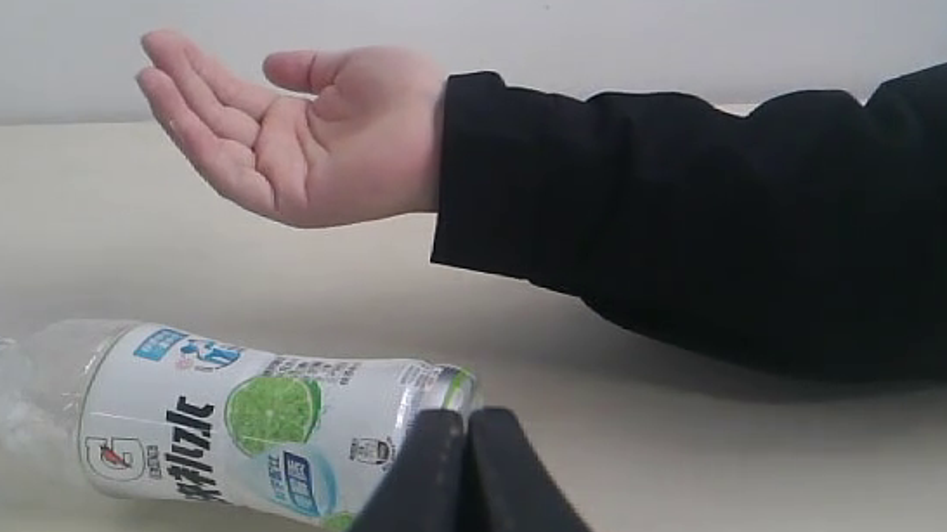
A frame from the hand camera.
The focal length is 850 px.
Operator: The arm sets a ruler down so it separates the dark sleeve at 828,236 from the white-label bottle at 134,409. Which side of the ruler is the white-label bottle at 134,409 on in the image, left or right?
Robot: left
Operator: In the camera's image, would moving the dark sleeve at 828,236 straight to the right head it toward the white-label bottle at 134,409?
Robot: no
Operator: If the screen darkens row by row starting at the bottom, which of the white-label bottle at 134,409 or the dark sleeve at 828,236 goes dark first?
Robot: the white-label bottle
